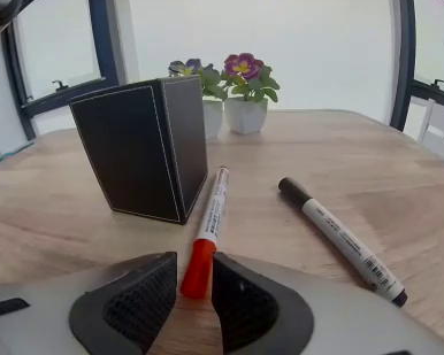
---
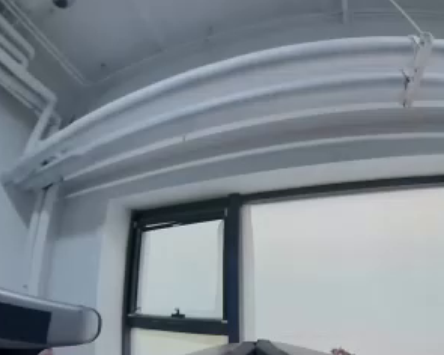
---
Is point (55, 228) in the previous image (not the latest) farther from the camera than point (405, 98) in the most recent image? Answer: No
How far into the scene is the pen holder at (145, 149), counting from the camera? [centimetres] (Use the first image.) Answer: 10.8 cm
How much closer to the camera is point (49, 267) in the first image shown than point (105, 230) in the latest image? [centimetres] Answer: 152.1 cm
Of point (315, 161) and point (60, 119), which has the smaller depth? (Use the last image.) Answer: Point (315, 161)
